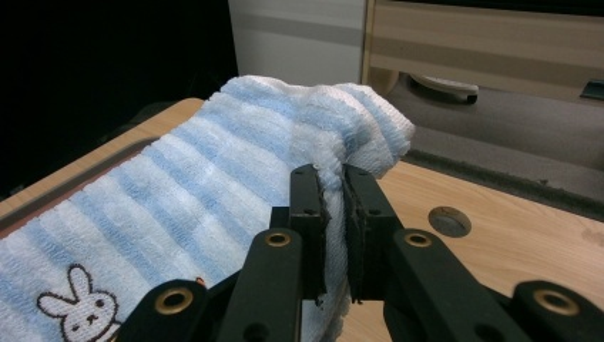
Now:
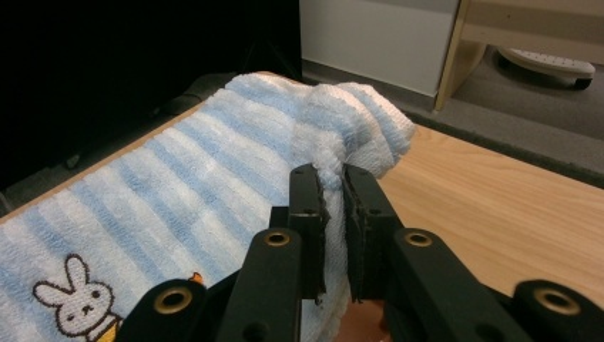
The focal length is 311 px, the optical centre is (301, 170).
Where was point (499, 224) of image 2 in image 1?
hidden
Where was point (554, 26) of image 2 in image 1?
[434, 55]
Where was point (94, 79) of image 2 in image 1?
[40, 111]
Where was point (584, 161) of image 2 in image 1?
[472, 159]
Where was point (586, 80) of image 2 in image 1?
[473, 96]
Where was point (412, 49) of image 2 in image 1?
[333, 75]
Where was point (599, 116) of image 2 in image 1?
[483, 124]
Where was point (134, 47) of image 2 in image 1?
[80, 81]
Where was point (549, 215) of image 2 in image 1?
hidden
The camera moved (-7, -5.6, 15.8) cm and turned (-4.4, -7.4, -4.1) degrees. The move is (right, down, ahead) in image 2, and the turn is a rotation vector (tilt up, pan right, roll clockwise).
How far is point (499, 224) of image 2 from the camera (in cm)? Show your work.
In image 1: hidden, so can't triangulate
Depth by eye ≈ 26.8 cm
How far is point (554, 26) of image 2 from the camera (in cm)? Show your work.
In image 1: (434, 55)
Lens distortion: small
With the camera's turn undone = (434, 55) rotated by (4.4, 7.4, 4.1) degrees = (500, 30)
Shift in x = 500 - 554 = -54 px
Pixels from centre = 500 - 301 = 199 px
Depth = (focal length × move right - pixels from centre × move ahead) / shift = (311 × (-7) - 199 × 15.8) / (-54) = (-2177 - 3144.2) / (-54) = -5321.2 / (-54) = 98.5 cm
